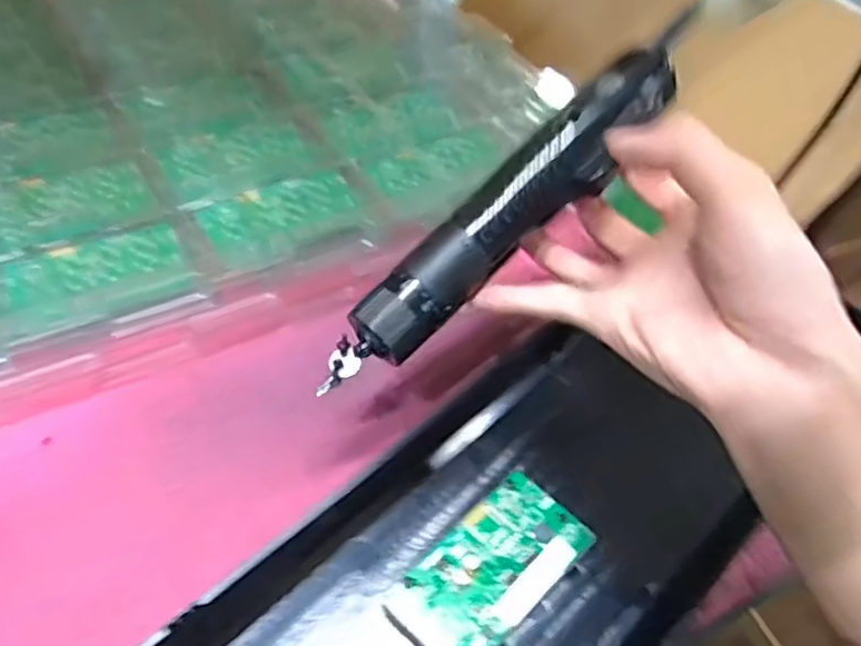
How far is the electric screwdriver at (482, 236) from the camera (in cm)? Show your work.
Edge pixels: (329, 382), (674, 69)
Actual span across the view ≈ 21.5 cm
Apparent span = √((674 − 329)² + (382 − 69)²) = 466 px
Focal length ≈ 720 px
Depth = focal length × actual span / apparent span = 720 × 21.5 / 466 = 33.2 cm
